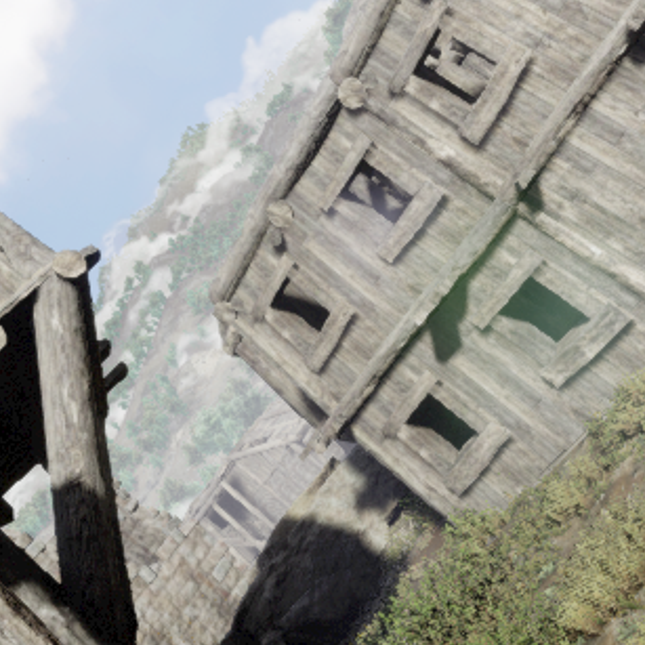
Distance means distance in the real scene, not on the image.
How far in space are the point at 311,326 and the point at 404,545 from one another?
5482mm

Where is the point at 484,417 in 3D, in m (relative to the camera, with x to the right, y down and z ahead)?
(2.29, 1.22, 10.30)

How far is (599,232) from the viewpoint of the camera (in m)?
8.55

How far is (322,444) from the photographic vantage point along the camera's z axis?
1435 centimetres

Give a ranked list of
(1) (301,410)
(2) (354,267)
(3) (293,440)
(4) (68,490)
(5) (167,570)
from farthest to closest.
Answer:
(3) (293,440) → (5) (167,570) → (1) (301,410) → (2) (354,267) → (4) (68,490)

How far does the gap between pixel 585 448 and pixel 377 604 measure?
6.37 meters

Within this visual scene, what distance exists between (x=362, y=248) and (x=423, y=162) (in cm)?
164

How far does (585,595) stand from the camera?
6.71 meters

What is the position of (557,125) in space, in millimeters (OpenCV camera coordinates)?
(2868, -2451, 8105)

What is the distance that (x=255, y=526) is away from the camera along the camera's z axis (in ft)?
175

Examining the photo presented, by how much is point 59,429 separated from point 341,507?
12.0m

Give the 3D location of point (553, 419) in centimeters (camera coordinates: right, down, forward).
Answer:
(311, 118, 985)

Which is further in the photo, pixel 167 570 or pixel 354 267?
pixel 167 570

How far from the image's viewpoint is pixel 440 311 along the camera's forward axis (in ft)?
32.6

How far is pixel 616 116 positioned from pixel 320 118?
12.7ft

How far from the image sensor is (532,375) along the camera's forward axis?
973cm

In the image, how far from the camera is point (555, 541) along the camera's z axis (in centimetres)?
856

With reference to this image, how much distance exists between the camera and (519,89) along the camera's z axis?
823cm

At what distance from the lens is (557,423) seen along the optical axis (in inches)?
388

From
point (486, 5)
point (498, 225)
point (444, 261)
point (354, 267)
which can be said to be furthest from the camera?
point (354, 267)

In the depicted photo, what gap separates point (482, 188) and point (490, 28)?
6.76 feet

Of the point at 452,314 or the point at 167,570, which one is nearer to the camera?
the point at 452,314

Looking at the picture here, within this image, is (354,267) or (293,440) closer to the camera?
(354,267)
